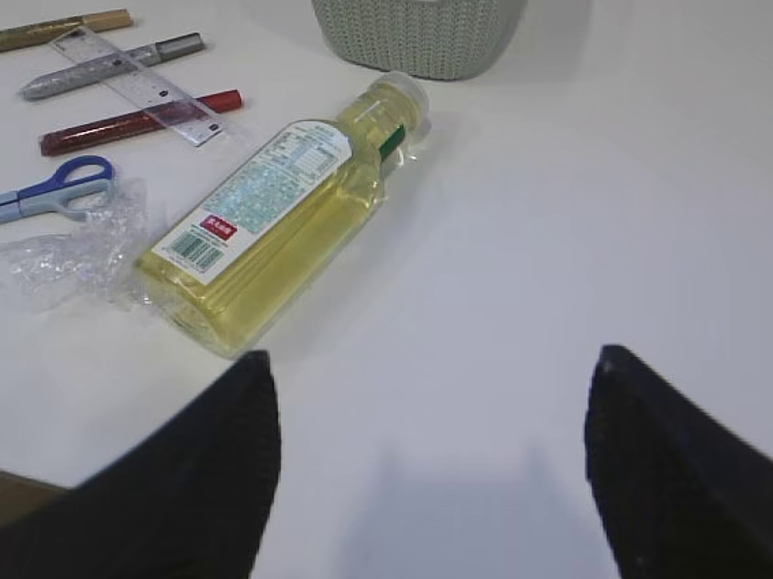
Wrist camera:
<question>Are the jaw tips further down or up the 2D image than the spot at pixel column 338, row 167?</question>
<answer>The jaw tips are further down in the 2D image.</answer>
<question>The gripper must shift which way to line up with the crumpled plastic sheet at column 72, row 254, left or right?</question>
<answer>left</answer>
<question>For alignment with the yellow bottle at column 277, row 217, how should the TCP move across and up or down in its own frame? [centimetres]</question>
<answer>The alignment correction needed for the yellow bottle at column 277, row 217 in gripper coordinates is 7.6 centimetres to the left and 6.6 centimetres down.</answer>
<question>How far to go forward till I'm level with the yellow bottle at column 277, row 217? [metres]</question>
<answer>That'd be 0.221 metres.</answer>
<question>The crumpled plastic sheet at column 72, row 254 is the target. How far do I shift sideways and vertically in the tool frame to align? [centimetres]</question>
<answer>It's 19.0 centimetres to the left and 9.2 centimetres down in the gripper's frame.</answer>
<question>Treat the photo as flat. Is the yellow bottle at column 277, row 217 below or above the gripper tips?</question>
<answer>The yellow bottle at column 277, row 217 appears above the gripper tips in the photo.</answer>
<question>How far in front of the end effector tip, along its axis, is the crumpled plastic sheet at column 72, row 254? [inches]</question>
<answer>9.2 inches along the approach axis.</answer>
